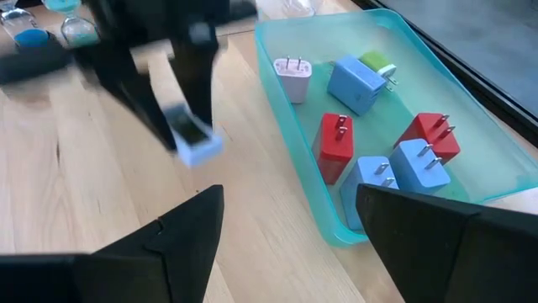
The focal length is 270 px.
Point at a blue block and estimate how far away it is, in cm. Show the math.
Pixel: (356, 82)
Endpoints: (333, 69), (375, 99)
Apparent size = √((375 − 333)² + (99 − 69)²) = 52 px
Real size ≈ 5.9 cm
Distance = focal length × real size ÷ apparent size = 270 × 5.9 ÷ 52 = 30.6 cm
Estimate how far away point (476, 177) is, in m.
0.292
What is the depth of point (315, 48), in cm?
35.4
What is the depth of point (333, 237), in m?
0.226
